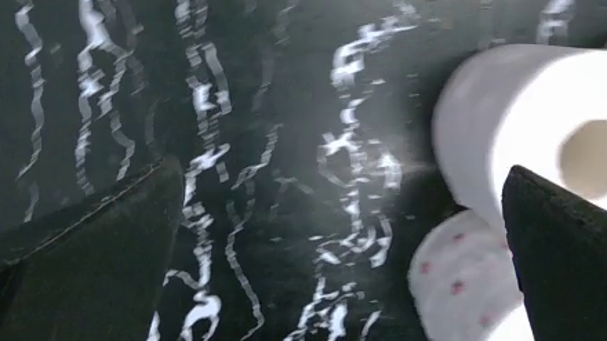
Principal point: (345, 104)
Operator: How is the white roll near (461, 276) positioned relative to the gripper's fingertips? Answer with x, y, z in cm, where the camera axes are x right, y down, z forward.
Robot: [6.7, 7.8, 15.4]
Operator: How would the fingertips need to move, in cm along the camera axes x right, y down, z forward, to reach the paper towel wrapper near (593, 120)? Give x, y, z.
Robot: [12.8, -1.0, 12.6]
